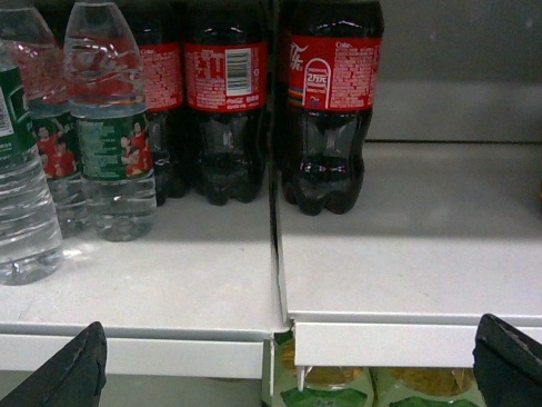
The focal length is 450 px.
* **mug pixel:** Can't see any mug.
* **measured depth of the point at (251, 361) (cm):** 30
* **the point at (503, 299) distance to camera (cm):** 33
